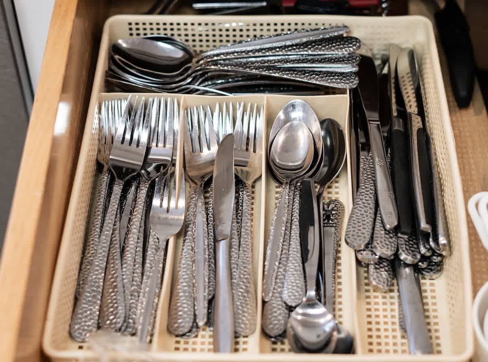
The spoon at (x=287, y=177) appears at a camera distance of 59 centimeters.
The vector from the pile of spoons at (x=236, y=62) to the dinner fork at (x=139, y=212) has a length of 15 centimeters.
From where the picture was taken, the pile of forks at (x=153, y=217) is about 56 centimeters away.
Comparing the steak knife at (x=223, y=245) with the pile of spoons at (x=236, y=62), the nearer to the camera is the steak knife.
Measured in 3D, the distance from the spoon at (x=287, y=177) to the steak knife at (x=223, y=245) is 8 centimeters.
The distance between the lens and the dinner fork at (x=139, y=212) is 57 centimeters.
Between the point at (x=281, y=288) and the point at (x=99, y=31), the lens is nearest to the point at (x=281, y=288).
